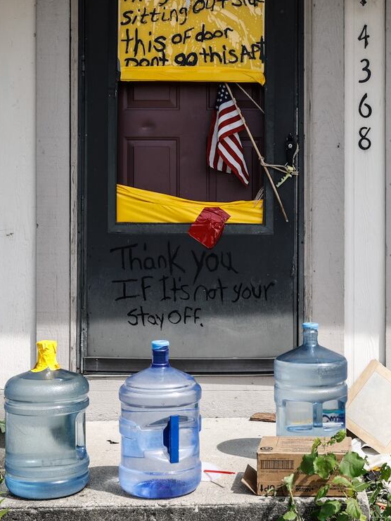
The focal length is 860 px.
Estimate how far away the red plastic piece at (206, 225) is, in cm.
496.9
